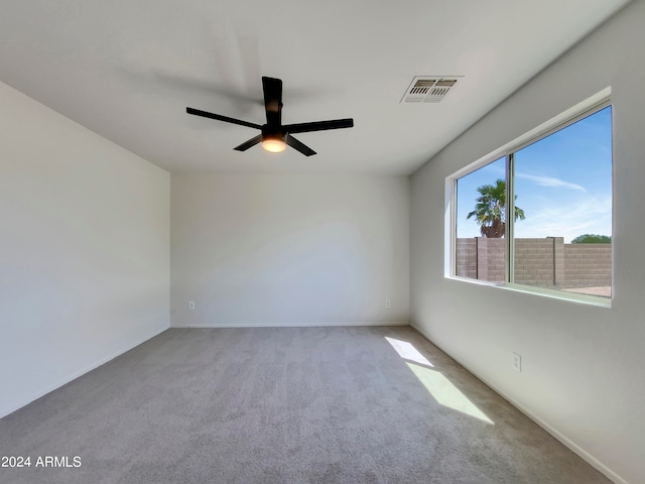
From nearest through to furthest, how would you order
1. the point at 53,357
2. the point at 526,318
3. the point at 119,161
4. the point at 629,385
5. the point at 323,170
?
1. the point at 629,385
2. the point at 526,318
3. the point at 53,357
4. the point at 119,161
5. the point at 323,170

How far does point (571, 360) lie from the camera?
156cm

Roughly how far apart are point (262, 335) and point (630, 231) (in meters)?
3.65

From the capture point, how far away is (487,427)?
1.76m

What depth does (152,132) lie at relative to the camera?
104 inches

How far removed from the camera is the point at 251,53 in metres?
1.57

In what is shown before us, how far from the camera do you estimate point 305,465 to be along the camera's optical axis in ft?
4.74

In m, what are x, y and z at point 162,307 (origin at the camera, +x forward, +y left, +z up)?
(3.83, 2.41, -0.98)

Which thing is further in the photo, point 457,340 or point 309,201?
point 309,201

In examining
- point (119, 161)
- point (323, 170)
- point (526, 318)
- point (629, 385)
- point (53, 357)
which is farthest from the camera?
point (323, 170)

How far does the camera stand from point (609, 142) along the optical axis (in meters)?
1.43

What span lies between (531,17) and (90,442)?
11.7 feet

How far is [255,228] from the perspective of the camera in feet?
13.4

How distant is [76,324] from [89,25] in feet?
8.17

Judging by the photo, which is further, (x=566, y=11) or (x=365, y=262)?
(x=365, y=262)

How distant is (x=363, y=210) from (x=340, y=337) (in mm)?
2000

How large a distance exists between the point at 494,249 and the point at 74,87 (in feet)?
12.2

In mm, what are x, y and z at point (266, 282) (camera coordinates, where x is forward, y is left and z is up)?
(4059, 896, -654)

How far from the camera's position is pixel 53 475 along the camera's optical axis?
4.56 feet

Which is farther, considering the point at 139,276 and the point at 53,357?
the point at 139,276

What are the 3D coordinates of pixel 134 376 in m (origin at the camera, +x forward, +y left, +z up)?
(2.45, 1.82, -1.30)

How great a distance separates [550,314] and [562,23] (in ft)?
5.60

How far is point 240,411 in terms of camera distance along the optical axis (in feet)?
6.30
